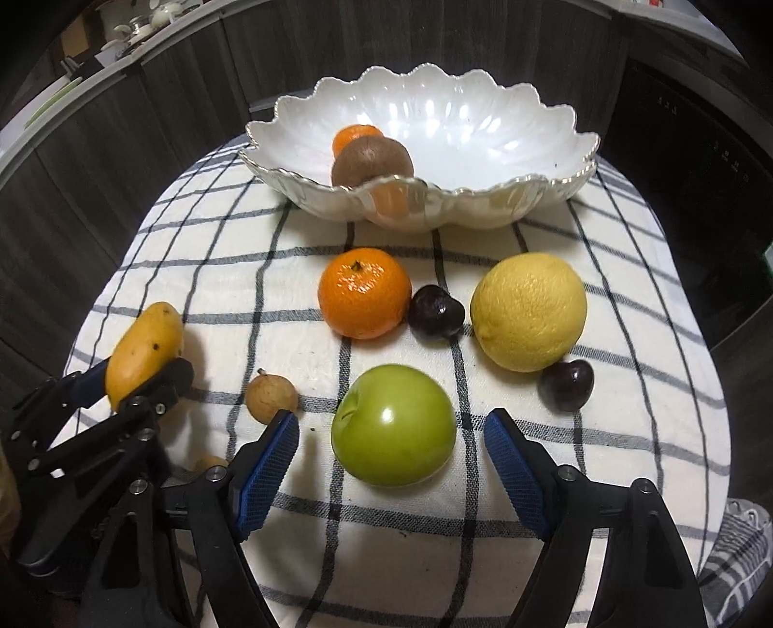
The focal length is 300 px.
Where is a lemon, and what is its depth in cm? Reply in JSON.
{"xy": [529, 311], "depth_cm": 11.0}
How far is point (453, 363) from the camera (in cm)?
15.2
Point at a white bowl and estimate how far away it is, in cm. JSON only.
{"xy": [508, 144], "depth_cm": 23.5}
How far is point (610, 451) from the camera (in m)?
0.12
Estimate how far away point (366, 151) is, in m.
0.17
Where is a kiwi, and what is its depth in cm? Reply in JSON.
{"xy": [372, 161], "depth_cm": 16.3}
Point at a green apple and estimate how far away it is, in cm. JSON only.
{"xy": [394, 425], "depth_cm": 9.2}
